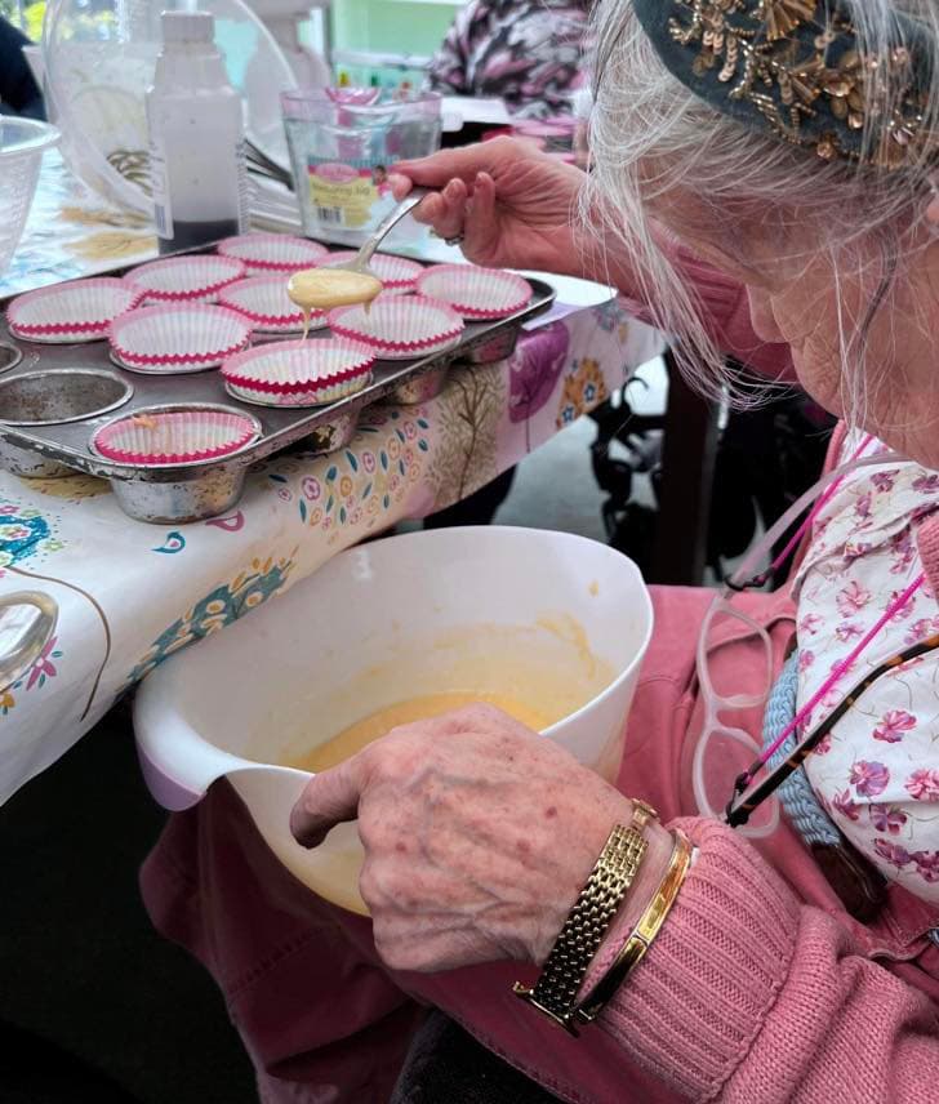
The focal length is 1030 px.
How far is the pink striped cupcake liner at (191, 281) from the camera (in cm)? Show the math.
Edges: (123, 278), (244, 275)
True size: about 11.5 cm
Size in pixels = sqrt((244 - 123)^2 + (278 - 275)^2) = 121 px
Depth = focal length * true size / size in pixels = 1030 * 11.5 / 121 = 97.9 cm
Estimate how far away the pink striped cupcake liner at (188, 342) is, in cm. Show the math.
Edges: (108, 337), (250, 337)
True size: about 11.8 cm
Size in pixels = 250 - 108 = 142 px
Depth = focal length * true size / size in pixels = 1030 * 11.8 / 142 = 85.6 cm
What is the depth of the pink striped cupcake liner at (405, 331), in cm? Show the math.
Edges: (329, 325), (464, 325)
True size: about 11.8 cm
Size in pixels = 464 - 329 = 135 px
Depth = focal length * true size / size in pixels = 1030 * 11.8 / 135 = 90.0 cm
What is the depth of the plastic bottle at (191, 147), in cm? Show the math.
Edges: (188, 12), (204, 244)
True size: about 23.5 cm
Size in pixels = sqrt((204 - 188)^2 + (244 - 12)^2) = 233 px
Depth = focal length * true size / size in pixels = 1030 * 23.5 / 233 = 103.9 cm
